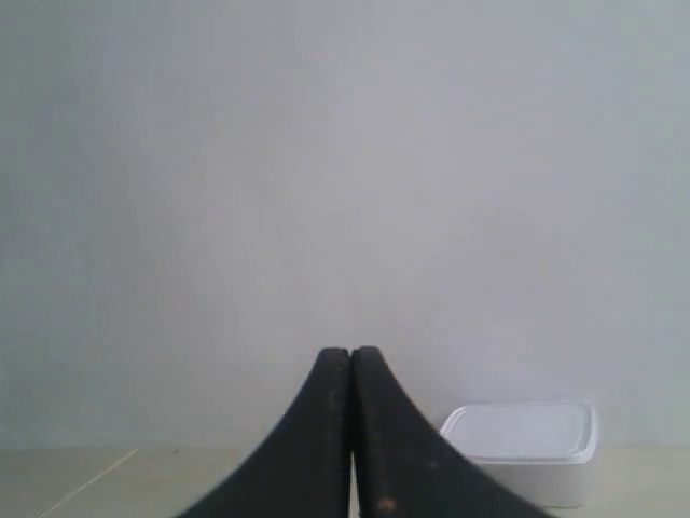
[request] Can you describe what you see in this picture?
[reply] My dark gripper fingers point towards a pale surface where a whitish box-like container with rounded corners sits on the right, in front of a plain grey wall.
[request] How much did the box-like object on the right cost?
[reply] I can't tell its price from the photo.
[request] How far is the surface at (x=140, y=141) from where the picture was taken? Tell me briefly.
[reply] Roughly 0.775 m from the viewpoint.
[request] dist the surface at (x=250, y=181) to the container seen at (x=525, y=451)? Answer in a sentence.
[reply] The distance is about 0.475 m.
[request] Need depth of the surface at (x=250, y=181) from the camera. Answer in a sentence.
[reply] The camera is 0.736 m from the surface at (x=250, y=181).
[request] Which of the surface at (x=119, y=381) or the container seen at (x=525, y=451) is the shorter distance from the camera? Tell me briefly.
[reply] Looks like the container seen at (x=525, y=451).
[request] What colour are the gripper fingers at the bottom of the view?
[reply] Dark grey or black
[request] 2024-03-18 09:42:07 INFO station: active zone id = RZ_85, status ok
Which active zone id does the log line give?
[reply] RZ_85
